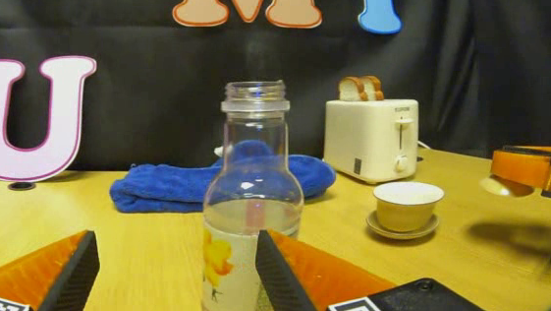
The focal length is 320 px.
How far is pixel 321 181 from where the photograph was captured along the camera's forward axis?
19.21 inches

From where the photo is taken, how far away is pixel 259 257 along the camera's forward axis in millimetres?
155

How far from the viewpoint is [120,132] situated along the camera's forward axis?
1.918 feet

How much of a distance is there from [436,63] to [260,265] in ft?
2.909

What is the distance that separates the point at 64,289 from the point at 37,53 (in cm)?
60.6

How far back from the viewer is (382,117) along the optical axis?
53.7 cm

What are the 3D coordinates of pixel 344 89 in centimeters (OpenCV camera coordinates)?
(15.3, -15.3, 65.6)

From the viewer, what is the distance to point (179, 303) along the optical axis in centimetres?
21.9

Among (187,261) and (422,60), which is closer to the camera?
(187,261)

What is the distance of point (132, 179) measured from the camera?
44.1 centimetres

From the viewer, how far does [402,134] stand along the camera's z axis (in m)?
0.547

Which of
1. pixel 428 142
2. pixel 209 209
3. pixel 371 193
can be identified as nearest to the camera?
pixel 209 209

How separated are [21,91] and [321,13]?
2.349ft

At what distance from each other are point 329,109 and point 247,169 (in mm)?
558

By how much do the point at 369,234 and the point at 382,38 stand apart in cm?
62.0

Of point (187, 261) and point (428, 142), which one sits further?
point (428, 142)

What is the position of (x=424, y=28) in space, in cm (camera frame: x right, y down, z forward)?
(45.9, -36.9, 76.9)

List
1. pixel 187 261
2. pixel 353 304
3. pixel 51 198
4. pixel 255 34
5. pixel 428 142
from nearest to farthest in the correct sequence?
pixel 353 304, pixel 187 261, pixel 51 198, pixel 255 34, pixel 428 142

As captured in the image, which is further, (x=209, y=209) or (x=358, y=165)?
(x=358, y=165)

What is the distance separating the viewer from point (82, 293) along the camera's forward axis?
0.339 feet

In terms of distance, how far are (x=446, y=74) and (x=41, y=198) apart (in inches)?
40.48

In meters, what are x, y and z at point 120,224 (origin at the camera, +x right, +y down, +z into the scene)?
(-0.187, 0.107, 0.356)

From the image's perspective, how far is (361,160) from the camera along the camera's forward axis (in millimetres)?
574
